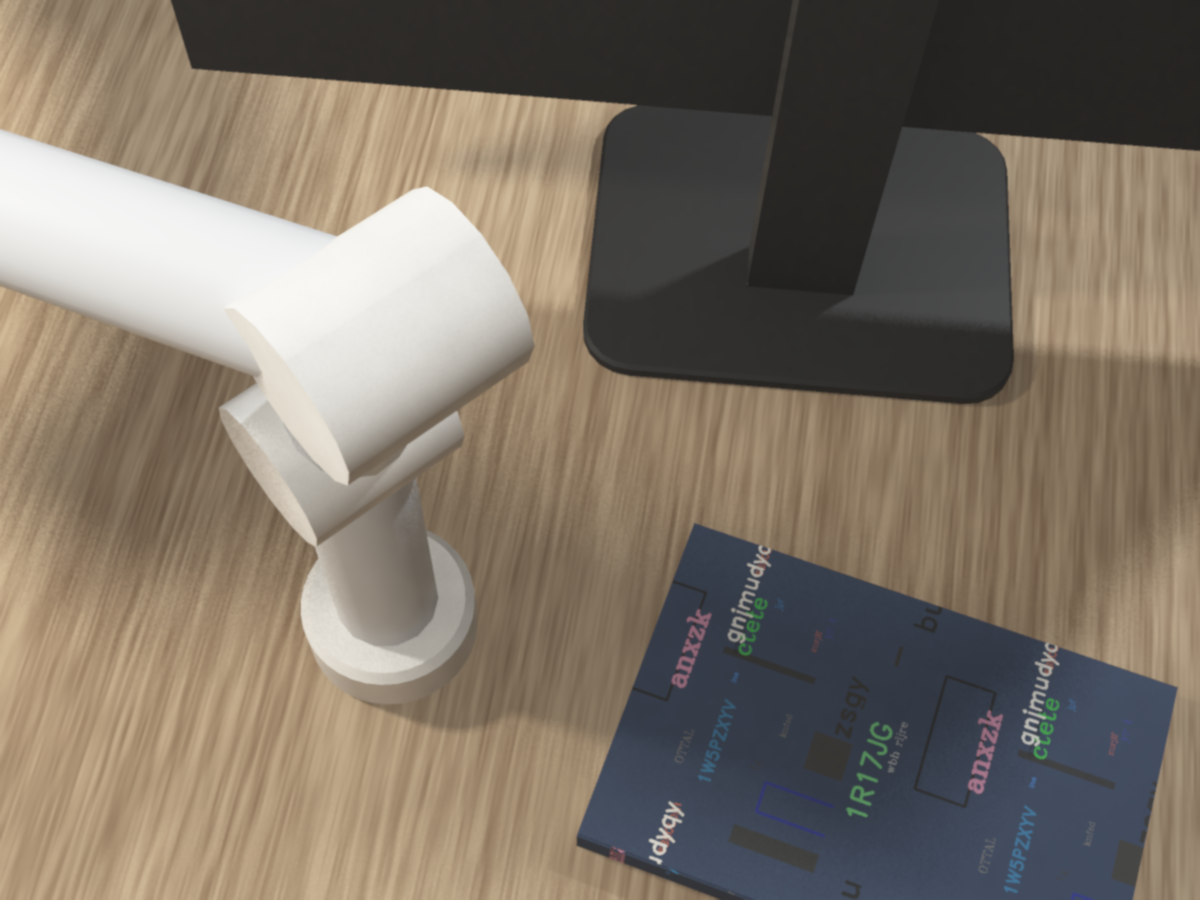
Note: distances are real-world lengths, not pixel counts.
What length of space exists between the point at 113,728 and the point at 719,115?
1.473 feet

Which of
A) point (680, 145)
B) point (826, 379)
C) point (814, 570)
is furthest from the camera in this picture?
point (680, 145)

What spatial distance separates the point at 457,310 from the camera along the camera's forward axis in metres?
0.439

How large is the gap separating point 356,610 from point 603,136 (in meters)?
0.328

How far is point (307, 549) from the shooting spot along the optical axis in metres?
0.777

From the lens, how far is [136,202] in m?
0.467

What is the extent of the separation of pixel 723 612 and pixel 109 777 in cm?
28.6

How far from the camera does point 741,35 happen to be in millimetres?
711

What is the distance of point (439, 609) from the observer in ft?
2.384

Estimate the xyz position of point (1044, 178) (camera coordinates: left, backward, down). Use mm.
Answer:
(-243, -886, -148)

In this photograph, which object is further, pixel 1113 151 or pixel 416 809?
pixel 1113 151

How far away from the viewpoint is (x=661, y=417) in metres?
0.814

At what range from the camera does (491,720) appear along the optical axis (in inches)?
29.12

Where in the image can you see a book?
(870, 746)

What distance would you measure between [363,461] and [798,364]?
41.2 cm

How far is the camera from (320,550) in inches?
25.40

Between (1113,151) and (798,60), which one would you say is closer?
(798,60)

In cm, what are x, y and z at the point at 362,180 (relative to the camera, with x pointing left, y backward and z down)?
(12.8, -87.7, -14.6)
